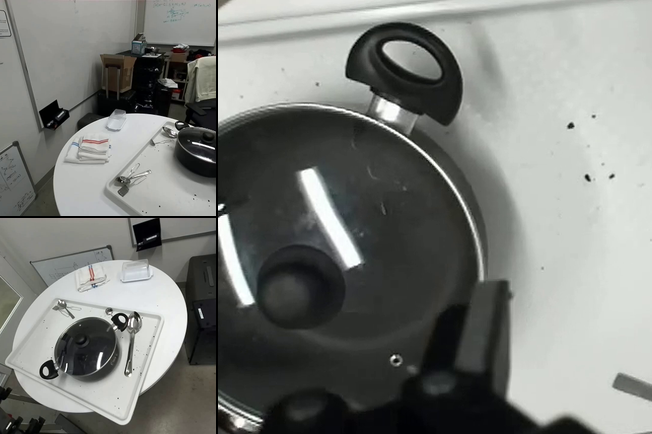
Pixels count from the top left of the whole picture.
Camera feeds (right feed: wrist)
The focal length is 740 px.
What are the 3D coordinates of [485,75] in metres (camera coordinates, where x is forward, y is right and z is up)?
(0.602, 0.041, 0.114)

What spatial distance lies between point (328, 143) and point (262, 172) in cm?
6.4

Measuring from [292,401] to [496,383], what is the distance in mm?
32

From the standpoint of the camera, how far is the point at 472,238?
1.875ft

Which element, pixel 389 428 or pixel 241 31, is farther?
pixel 241 31

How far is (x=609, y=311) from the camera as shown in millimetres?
622

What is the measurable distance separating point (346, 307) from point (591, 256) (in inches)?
8.19

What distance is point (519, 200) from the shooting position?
2.028 ft

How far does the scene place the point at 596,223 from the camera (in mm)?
609

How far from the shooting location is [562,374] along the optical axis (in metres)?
0.642

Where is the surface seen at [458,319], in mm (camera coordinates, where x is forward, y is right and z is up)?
(144, 5, -20)

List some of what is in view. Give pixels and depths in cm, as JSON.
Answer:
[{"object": "lid", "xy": [376, 232], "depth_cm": 62.3}]

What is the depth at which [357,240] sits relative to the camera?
630 millimetres

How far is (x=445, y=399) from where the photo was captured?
0.112 meters

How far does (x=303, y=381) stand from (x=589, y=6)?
1.240ft

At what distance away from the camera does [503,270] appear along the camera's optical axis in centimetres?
63.3

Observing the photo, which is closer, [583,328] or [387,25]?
[387,25]

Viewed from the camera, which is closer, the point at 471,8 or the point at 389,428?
the point at 389,428
